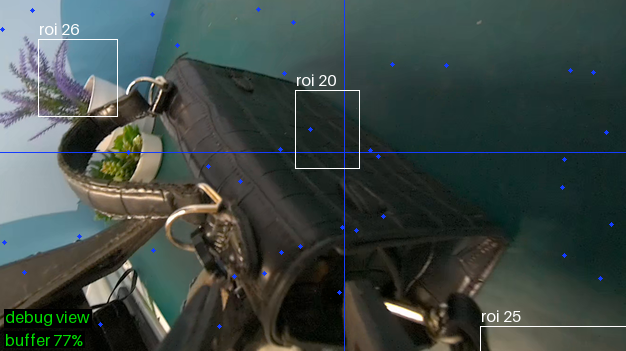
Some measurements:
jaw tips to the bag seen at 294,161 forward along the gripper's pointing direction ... 63 millimeters.
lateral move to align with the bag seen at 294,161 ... 8 millimeters to the right.
